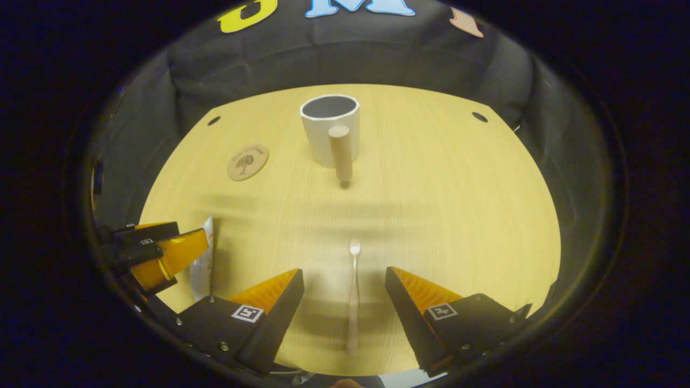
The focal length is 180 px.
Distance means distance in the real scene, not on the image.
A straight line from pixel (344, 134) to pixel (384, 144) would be 14.9 cm long.
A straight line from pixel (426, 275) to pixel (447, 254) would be 4.2 cm long.
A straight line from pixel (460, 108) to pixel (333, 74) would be 44.3 cm long.
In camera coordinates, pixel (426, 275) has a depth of 17.3 cm.
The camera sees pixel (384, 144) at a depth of 28.4 cm.
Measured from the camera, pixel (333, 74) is 46.1 cm away.
